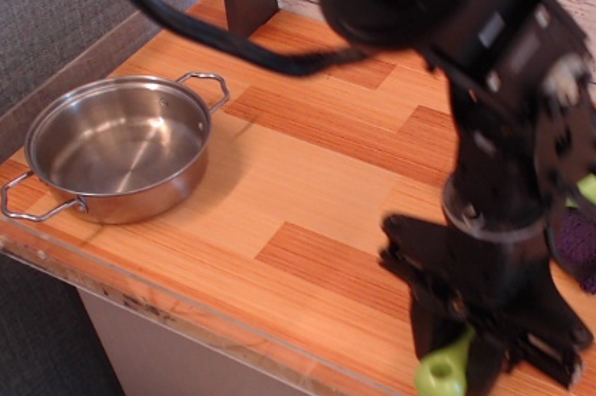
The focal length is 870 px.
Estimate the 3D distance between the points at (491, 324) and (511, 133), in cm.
9.8
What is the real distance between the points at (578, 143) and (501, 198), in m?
0.032
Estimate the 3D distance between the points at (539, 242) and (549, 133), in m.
0.082
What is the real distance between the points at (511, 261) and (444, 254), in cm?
3.1
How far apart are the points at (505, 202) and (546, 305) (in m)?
0.064
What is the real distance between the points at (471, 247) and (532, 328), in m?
0.041
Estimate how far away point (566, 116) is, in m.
0.273
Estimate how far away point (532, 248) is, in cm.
34.0
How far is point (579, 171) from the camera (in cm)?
30.3
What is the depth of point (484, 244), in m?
0.311
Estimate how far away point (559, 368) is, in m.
0.346
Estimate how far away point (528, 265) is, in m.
0.347
